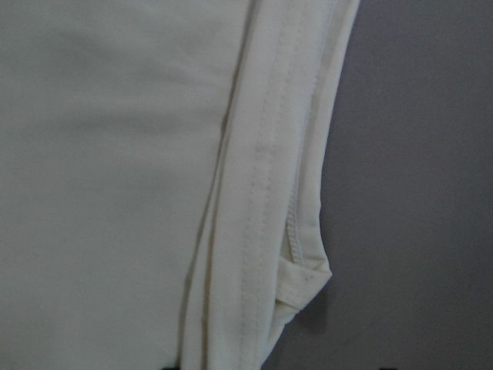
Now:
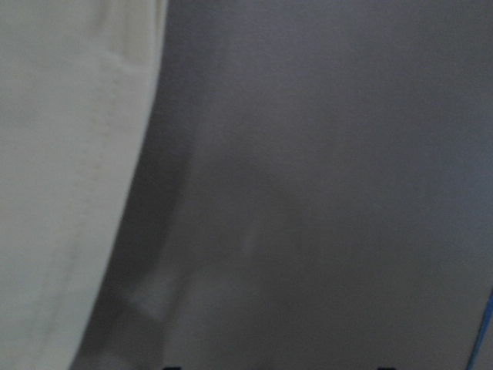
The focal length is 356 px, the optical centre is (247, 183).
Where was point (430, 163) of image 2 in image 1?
out of view
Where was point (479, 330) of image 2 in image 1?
out of view
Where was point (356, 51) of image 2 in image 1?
out of view
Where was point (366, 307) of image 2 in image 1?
out of view
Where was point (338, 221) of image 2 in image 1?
out of view
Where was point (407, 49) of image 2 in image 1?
out of view
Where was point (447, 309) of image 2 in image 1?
out of view
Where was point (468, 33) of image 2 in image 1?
out of view
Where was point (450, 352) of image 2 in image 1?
out of view
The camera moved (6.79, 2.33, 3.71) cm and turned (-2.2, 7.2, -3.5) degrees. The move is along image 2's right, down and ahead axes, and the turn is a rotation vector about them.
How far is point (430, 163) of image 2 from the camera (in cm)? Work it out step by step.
Same point in image 1: out of view, so can't triangulate
Estimated depth ~ 21.0 cm
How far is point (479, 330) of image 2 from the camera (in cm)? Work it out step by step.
Same point in image 1: out of view, so can't triangulate
Estimated depth ~ 25.1 cm
